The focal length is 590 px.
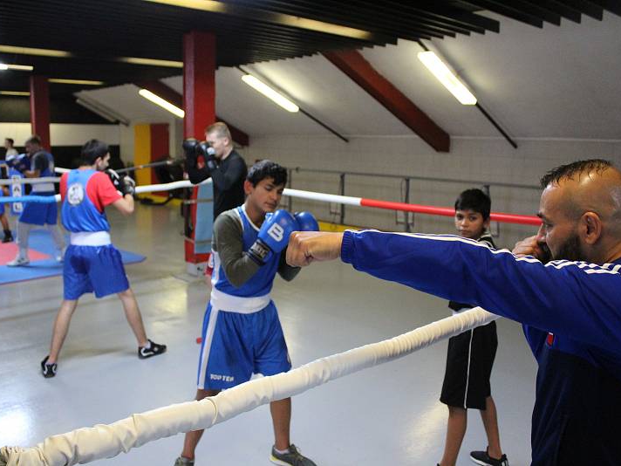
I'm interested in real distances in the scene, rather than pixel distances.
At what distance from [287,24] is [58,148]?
12576 mm

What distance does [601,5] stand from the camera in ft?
16.0

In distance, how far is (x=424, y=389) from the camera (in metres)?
3.75

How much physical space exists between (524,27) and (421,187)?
154 inches

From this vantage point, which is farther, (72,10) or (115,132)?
(115,132)

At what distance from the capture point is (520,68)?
6597 mm

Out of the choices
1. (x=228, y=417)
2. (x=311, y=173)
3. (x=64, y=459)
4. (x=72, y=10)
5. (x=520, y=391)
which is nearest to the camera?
(x=64, y=459)

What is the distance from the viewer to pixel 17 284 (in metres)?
6.15

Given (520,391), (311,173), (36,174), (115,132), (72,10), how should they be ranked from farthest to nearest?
(115,132) → (311,173) → (36,174) → (72,10) → (520,391)

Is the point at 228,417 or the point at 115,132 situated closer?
the point at 228,417

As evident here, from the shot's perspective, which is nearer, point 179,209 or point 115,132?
point 179,209

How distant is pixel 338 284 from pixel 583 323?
5596 millimetres

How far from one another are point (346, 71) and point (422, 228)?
2880 mm

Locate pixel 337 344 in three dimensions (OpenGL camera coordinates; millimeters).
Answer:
(204, -855, -4532)

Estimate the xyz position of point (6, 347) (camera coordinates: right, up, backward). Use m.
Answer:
(-2.28, -0.86, -4.42)

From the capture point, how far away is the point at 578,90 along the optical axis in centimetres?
655

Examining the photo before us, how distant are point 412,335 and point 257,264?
3.02 ft

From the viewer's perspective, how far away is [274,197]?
2625 millimetres

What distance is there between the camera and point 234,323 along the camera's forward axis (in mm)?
2640

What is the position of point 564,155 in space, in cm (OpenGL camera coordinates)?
(333, 101, -772)

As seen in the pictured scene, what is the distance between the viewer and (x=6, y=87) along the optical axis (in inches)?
550

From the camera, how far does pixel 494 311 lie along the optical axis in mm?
975

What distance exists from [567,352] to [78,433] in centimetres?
94
